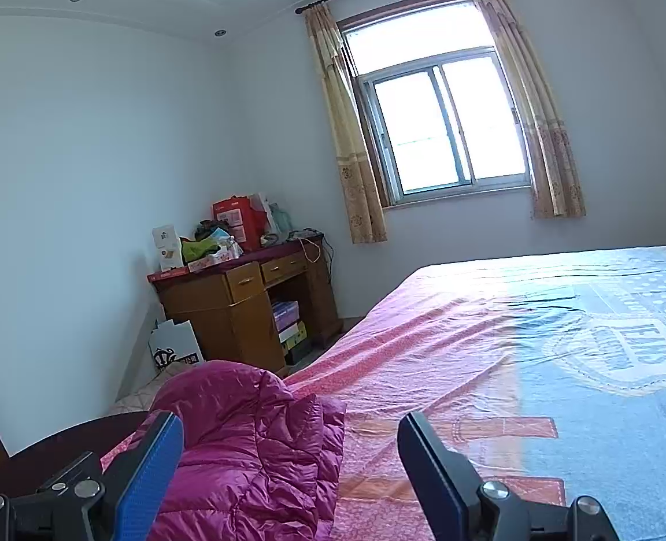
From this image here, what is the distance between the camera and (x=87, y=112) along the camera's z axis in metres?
1.479

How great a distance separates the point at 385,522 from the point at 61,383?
5.234 feet

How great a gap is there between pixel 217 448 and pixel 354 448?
15.6 centimetres

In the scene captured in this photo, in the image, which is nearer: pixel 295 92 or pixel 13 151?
pixel 13 151

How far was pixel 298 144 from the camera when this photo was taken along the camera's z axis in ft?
8.289

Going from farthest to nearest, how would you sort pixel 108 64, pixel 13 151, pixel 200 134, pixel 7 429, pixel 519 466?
pixel 200 134, pixel 108 64, pixel 13 151, pixel 7 429, pixel 519 466

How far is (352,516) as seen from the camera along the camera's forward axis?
241 millimetres

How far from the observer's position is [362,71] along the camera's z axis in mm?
2384

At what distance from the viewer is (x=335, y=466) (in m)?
0.257

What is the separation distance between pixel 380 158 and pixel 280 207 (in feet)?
2.744

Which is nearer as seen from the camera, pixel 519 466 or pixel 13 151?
pixel 519 466

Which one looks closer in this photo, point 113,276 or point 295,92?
point 113,276

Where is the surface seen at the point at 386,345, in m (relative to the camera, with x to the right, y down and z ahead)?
(0.096, 0.131, 0.609)

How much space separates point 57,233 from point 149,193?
0.644 meters

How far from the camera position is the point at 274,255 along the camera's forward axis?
2029 mm

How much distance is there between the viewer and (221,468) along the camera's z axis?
217mm

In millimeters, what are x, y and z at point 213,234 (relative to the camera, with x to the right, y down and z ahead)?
(-705, -227, 2005)

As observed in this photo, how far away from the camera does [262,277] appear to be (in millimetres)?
1892

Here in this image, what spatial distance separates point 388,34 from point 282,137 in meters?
1.190

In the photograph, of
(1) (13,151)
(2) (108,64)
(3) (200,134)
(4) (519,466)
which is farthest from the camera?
(3) (200,134)

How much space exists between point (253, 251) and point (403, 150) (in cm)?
127.8

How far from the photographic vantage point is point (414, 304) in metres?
0.959

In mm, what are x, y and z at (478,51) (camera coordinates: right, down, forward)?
(1075, -1582, 2012)
